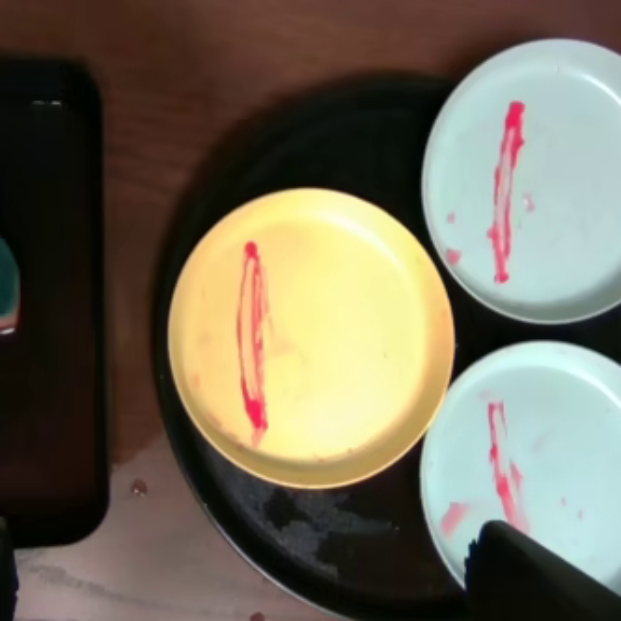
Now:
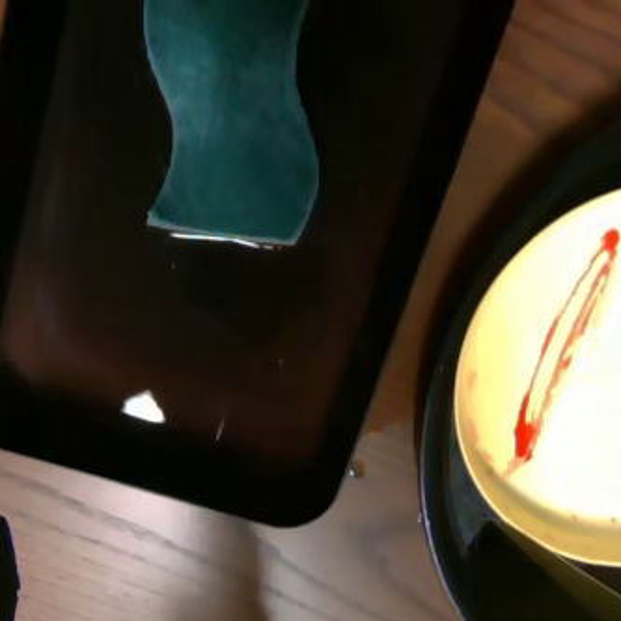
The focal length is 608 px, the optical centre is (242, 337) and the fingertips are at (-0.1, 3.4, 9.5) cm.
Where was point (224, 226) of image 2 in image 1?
out of view
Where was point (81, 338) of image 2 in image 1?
out of view
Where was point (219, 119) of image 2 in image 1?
out of view
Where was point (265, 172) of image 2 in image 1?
out of view
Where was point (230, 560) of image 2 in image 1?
[62, 613]
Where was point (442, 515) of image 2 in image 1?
[224, 505]
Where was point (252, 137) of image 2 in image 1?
out of view
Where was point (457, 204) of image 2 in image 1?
[138, 260]
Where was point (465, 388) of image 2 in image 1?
[192, 388]
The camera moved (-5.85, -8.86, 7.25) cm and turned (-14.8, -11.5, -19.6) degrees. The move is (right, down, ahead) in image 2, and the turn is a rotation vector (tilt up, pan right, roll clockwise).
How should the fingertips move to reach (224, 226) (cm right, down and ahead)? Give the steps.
Same point in image 1: out of view, so can't triangulate
Estimated depth ≈ 26.6 cm
Right of the camera = (x − centre x) × depth / focal length = (224 − 242) × 26.6 / 608 = -0.8 cm
Down from the camera = (y − centre y) × depth / focal length = (226 − 337) × 26.6 / 608 = -4.9 cm
From the fingertips = (right, down, depth) − fingertips = (-0.8, -4.9, 26.6) − (-0.1, 3.4, 9.5) = (-0.7, -8.3, 17.1) cm
Between the fingers? no
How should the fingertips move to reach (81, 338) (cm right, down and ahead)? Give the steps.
Same point in image 1: out of view, so can't triangulate
Estimated depth ≈ 30.3 cm
Right of the camera = (x − centre x) × depth / focal length = (81 − 242) × 30.3 / 608 = -8.0 cm
Down from the camera = (y − centre y) × depth / focal length = (338 − 337) × 30.3 / 608 = 0.0 cm
From the fingertips = (right, down, depth) − fingertips = (-8.0, 0.0, 30.3) − (-0.1, 3.4, 9.5) = (-7.9, -3.4, 20.8) cm
Between the fingers? no
